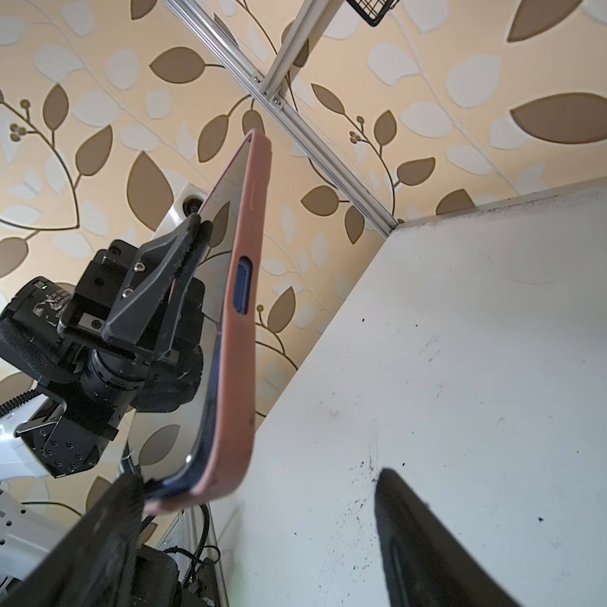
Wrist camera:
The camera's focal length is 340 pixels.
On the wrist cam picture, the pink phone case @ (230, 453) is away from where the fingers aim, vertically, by two centimetres up.
